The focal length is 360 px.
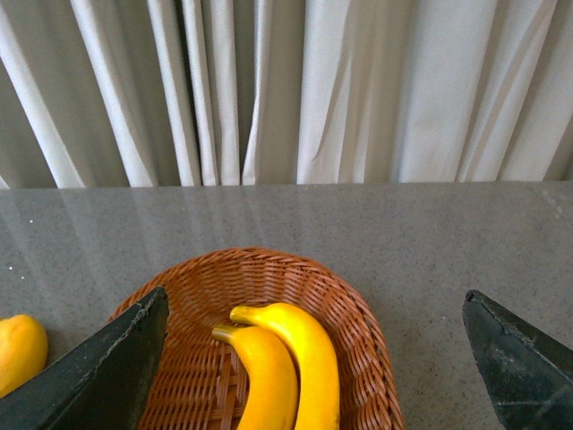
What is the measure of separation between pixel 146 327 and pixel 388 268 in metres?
0.404

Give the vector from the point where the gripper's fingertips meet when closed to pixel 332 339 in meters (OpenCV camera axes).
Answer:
(0.035, 0.091, 0.233)

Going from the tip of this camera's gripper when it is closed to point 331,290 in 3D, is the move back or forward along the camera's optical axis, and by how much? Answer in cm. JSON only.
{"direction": "forward", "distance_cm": 24.3}

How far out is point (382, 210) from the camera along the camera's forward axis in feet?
1.852

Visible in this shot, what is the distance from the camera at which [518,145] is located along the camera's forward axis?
0.594m

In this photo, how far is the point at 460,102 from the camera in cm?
53.8

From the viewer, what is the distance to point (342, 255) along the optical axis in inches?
18.69

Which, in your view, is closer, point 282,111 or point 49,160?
point 282,111

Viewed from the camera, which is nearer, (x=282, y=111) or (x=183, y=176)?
(x=282, y=111)

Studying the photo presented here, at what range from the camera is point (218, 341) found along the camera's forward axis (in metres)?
0.345

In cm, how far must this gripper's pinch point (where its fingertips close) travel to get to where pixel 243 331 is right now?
24.4

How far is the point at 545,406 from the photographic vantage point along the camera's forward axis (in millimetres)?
72

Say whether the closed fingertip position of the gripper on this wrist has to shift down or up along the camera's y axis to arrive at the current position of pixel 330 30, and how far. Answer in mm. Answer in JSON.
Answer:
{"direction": "up", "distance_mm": 275}

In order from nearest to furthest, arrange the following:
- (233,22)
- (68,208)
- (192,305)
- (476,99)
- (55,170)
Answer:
(192,305), (233,22), (476,99), (68,208), (55,170)

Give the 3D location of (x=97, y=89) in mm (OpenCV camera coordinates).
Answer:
(-318, -218, 593)

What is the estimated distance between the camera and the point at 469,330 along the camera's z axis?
0.321 feet

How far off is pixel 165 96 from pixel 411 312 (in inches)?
19.55

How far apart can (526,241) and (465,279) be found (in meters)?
0.138

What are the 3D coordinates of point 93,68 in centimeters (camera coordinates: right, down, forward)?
(-29.6, -23.1, 54.1)

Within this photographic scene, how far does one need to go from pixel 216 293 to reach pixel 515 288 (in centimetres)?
34.6

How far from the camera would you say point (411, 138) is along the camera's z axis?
59.0 cm

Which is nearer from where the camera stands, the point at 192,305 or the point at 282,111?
the point at 192,305

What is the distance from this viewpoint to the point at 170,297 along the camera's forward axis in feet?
1.159

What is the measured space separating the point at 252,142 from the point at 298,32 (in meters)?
0.180

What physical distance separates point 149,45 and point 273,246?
0.366 metres

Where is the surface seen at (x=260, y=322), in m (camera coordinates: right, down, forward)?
(-0.024, 0.098, 0.336)

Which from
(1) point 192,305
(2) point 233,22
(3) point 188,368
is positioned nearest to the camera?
(3) point 188,368
